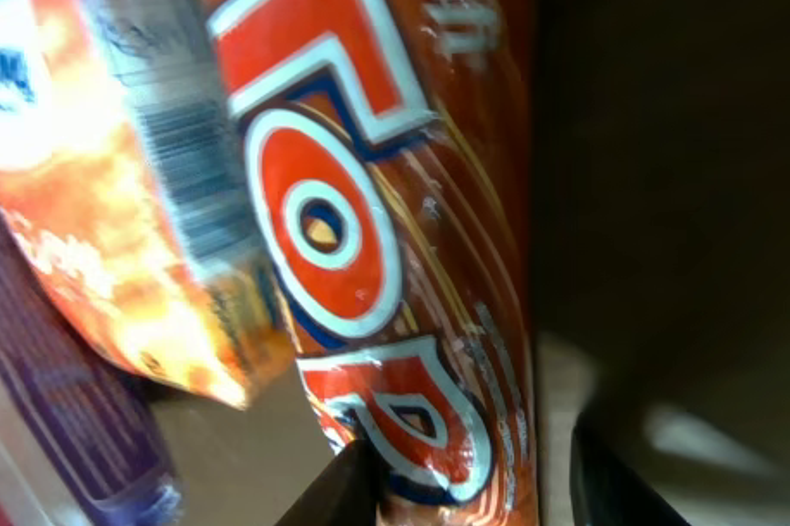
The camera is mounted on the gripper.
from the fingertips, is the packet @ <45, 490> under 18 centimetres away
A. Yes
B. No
A.
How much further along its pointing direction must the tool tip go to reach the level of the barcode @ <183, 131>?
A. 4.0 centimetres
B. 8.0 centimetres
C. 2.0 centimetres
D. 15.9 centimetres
C.
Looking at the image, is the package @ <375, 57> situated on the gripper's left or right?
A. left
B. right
A.
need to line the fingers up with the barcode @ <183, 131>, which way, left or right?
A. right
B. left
B.
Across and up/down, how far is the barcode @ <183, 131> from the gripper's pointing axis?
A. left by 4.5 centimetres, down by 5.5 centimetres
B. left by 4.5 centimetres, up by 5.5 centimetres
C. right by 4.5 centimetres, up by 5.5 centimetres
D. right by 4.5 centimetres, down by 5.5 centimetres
B.
